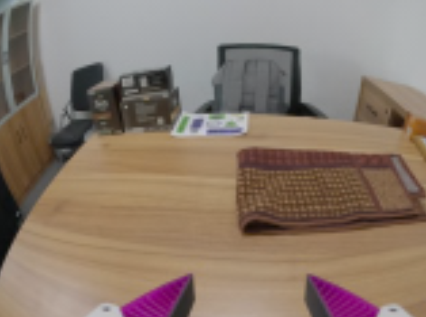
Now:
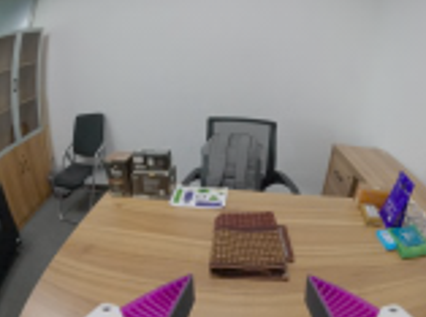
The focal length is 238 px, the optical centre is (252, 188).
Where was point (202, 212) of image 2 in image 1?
[215, 141]
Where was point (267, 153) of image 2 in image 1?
[290, 81]
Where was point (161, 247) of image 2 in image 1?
[156, 193]
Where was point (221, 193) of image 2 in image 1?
[240, 118]
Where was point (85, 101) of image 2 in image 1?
[81, 56]
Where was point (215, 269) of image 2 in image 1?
[239, 220]
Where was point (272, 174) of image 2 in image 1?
[298, 106]
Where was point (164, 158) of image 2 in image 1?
[161, 75]
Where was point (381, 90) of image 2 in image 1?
[408, 27]
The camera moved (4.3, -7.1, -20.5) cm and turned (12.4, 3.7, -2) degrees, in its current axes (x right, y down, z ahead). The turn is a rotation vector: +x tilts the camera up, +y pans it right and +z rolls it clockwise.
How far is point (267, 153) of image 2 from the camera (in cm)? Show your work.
In image 1: (290, 81)
Lens distortion: too large to triangulate
Depth by eye ≈ 139.2 cm
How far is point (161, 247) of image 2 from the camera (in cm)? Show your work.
In image 1: (156, 193)
Lens distortion: too large to triangulate
Depth by eye ≈ 58.8 cm
